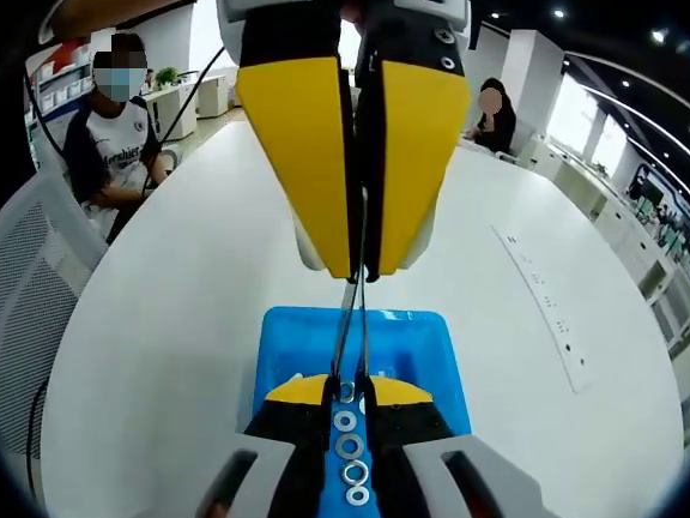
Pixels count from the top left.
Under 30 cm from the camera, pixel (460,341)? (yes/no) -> yes
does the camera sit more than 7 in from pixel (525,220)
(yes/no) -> yes
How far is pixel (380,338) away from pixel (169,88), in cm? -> Close to 392.2 cm.
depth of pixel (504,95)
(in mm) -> 1357 mm, roughly.
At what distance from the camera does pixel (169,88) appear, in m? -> I'd say 2.196 m.
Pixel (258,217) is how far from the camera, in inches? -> The depth is 11.9 in.
